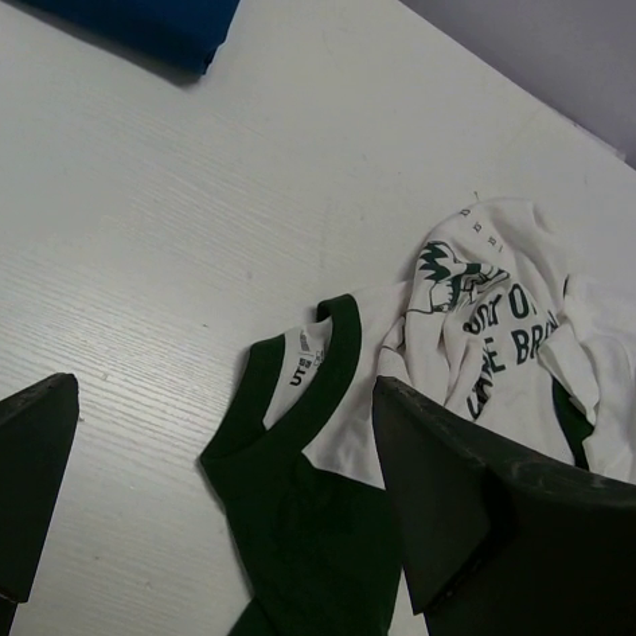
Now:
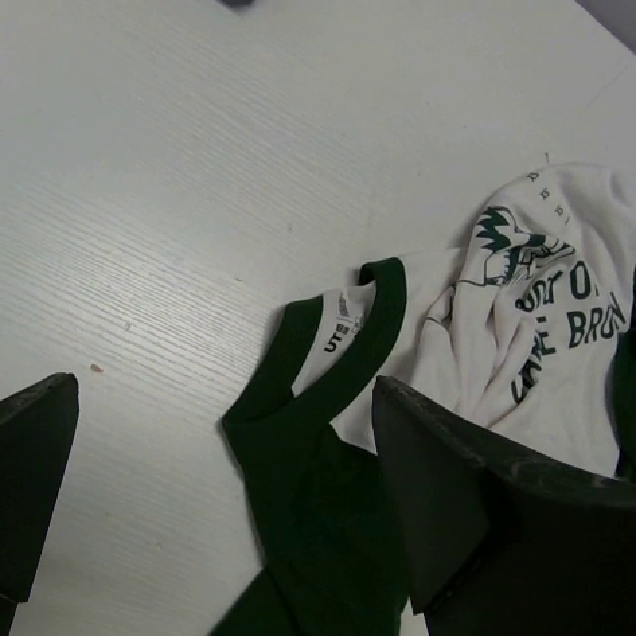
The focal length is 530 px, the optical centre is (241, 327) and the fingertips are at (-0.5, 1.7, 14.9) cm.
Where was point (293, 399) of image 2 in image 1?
[266, 432]
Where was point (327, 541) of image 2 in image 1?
[309, 564]
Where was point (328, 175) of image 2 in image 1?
[280, 225]
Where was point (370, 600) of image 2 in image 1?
[356, 618]
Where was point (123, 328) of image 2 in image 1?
[100, 379]
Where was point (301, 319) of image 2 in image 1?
[266, 357]
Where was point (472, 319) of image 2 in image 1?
[424, 344]
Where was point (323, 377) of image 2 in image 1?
[291, 409]
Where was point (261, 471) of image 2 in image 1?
[241, 503]
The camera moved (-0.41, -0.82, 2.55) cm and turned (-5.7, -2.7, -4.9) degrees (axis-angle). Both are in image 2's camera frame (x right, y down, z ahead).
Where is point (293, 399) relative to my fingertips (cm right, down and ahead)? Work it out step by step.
In image 1: (266, 432)
Lens distortion: small
With the camera's turn undone = (266, 432) rotated by (5.7, 2.7, 4.9) degrees = (284, 381)
Shift in y = 381 - 399 = -18 px
Pixels from centre = 381 - 327 = 54 px
Depth = (focal length * move down - pixels from centre * move ahead) / shift = (530 * (-0.82) - 54 * 2.55) / (-18) = (-434.6 - 137.7) / (-18) = -572.3 / (-18) = 31.8 cm
Right of the camera = (x - centre x) * depth / focal length = (293 - 241) * 31.8 / 530 = 3.1 cm
Down from the camera = (y - centre y) * depth / focal length = (399 - 327) * 31.8 / 530 = 4.3 cm
From the fingertips = (right, down, depth) - fingertips = (3.1, 4.3, 31.8) - (-0.5, 1.7, 14.9) = (3.6, 2.6, 16.9) cm
Between the fingers? no
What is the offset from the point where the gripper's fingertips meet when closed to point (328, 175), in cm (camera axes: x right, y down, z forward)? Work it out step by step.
In image 1: (280, 225)
Lens distortion: small, but the point shifts too little to triangulate reliably
Depth: about 36.1 cm
Right of the camera = (x - centre x) * depth / focal length = (328 - 241) * 36.1 / 530 = 5.9 cm
Down from the camera = (y - centre y) * depth / focal length = (175 - 327) * 36.1 / 530 = -10.4 cm
From the fingertips = (right, down, depth) - fingertips = (5.9, -10.4, 36.1) - (-0.5, 1.7, 14.9) = (6.4, -12.1, 21.2) cm
Between the fingers? no
